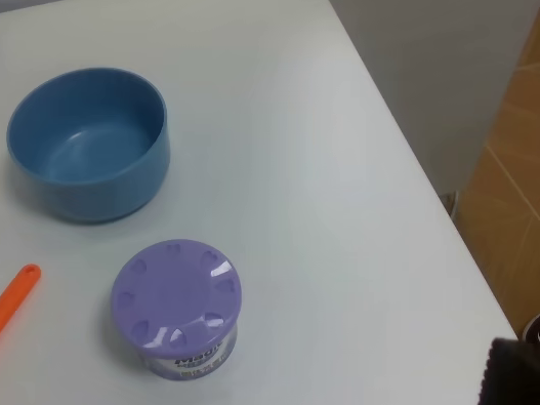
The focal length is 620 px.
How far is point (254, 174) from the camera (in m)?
0.48
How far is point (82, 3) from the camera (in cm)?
62.6
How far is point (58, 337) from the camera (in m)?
0.41
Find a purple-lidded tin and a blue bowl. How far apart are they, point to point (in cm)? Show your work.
Purple-lidded tin: pixel (179, 306), depth ≈ 35.5 cm
Blue bowl: pixel (89, 140), depth ≈ 49.7 cm
Offset in the image plane ≈ 13.9 cm
Depth offset = 49.7 - 35.5 = 14.2 cm
Total distance = √(offset in the image plane² + depth offset²) = √(13.9² + 14.2²) = 19.9 cm
